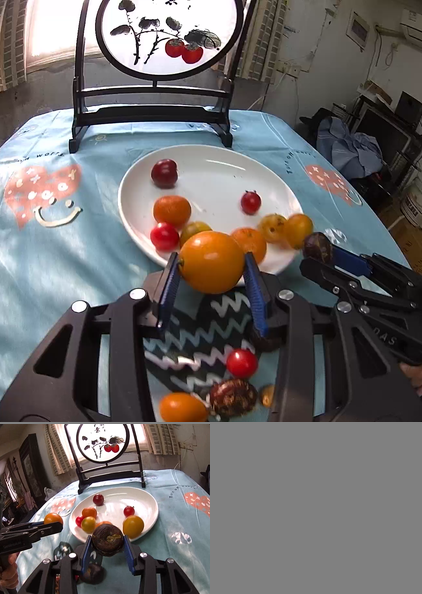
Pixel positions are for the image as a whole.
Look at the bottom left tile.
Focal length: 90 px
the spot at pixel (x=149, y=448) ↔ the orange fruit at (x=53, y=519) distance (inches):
38.7
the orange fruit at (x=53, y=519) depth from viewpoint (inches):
5.7
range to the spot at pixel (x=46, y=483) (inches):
55.0
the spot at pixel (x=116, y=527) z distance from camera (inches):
4.6
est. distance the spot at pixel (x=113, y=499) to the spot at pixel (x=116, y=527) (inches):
9.1
